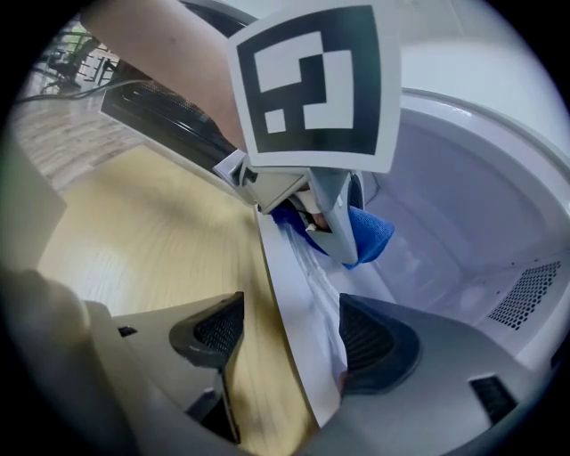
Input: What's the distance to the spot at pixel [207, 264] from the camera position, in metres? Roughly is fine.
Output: around 0.11 metres
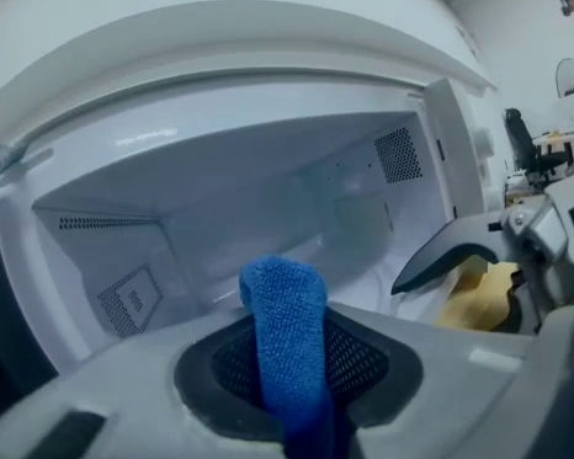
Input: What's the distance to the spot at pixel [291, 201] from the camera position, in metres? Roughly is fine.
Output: around 0.38 metres
